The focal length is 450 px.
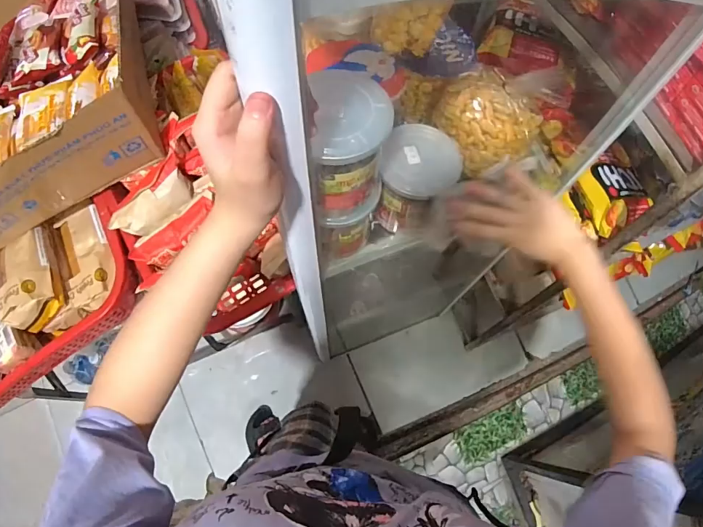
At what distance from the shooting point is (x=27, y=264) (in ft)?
1.77

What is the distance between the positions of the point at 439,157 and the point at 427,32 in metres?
0.14

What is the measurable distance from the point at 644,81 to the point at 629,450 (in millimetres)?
342

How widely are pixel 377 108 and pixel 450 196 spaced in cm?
13.3

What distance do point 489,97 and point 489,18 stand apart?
11.07 inches

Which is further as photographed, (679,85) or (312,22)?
(312,22)

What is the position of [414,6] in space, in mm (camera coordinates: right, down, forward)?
(59, -254, 381)

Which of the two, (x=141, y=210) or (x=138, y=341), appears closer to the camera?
(x=138, y=341)

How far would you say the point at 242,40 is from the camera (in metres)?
0.17

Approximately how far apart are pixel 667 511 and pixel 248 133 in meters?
0.35

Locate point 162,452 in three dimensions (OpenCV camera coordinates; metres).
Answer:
(-0.531, 0.510, 1.072)

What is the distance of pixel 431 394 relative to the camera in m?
1.22

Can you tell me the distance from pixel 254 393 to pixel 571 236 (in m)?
1.05

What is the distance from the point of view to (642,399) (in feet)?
0.97

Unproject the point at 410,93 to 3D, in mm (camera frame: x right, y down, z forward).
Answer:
(69, -208, 511)

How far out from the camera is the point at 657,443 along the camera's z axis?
0.27m

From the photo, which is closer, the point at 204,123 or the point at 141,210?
the point at 204,123

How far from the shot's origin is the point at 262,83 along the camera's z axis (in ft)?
0.65

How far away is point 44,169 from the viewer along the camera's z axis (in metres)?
0.47

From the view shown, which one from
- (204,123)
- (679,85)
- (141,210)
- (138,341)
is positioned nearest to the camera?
(204,123)

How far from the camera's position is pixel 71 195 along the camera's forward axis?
0.56 metres

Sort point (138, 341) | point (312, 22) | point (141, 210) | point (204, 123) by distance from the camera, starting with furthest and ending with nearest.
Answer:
1. point (141, 210)
2. point (312, 22)
3. point (138, 341)
4. point (204, 123)

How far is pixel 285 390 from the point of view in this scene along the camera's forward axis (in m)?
1.21
